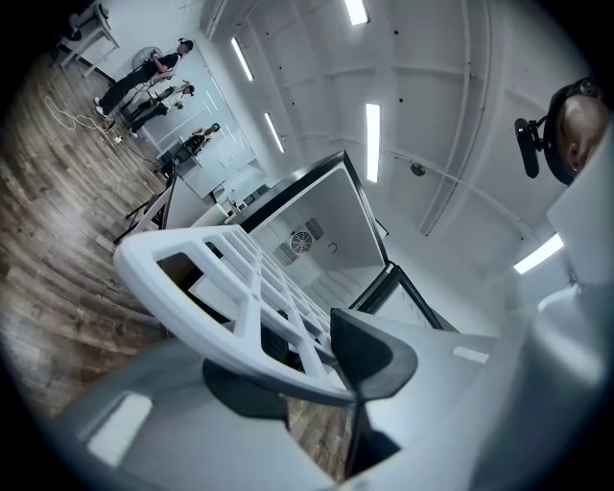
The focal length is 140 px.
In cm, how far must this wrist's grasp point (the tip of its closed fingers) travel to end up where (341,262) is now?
49.4

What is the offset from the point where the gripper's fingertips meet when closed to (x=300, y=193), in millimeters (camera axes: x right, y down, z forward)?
(-24, -149, 163)

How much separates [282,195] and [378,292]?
1.304 ft

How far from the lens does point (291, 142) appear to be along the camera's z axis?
3726 mm

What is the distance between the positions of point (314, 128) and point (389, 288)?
3.655 m

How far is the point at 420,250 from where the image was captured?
2528 millimetres

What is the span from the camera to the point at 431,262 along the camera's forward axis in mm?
2340

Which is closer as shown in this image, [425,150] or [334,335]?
[334,335]

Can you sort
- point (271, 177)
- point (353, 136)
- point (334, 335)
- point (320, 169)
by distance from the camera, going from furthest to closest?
point (271, 177)
point (353, 136)
point (320, 169)
point (334, 335)

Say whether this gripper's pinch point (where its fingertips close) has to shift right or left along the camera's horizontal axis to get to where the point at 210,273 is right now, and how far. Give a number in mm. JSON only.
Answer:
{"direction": "left", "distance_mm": 52}

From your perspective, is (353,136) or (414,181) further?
(353,136)

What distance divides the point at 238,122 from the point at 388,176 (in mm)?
3862

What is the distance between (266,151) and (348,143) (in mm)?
2981

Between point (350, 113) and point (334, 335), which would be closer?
point (334, 335)

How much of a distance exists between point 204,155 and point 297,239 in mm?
4220

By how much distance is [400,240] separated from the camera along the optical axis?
2.826 metres

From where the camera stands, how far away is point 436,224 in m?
2.206

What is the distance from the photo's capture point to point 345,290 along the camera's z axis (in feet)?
1.583

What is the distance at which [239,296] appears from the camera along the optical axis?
0.199ft

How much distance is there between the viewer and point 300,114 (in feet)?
8.893

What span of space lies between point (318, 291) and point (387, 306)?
25.1 cm

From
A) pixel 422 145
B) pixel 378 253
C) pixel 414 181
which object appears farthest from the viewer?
pixel 414 181

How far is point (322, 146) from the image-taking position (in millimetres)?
3055

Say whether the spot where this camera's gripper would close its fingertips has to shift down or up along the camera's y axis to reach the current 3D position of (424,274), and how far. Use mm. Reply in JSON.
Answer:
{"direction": "down", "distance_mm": 577}

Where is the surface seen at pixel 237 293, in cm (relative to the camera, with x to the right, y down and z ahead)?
(-3.3, 2.4, 6.1)

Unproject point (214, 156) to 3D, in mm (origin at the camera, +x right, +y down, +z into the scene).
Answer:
(-2553, -2307, 3164)

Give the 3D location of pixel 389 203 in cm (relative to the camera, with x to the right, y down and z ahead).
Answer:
(178.6, -84.6, 290.0)
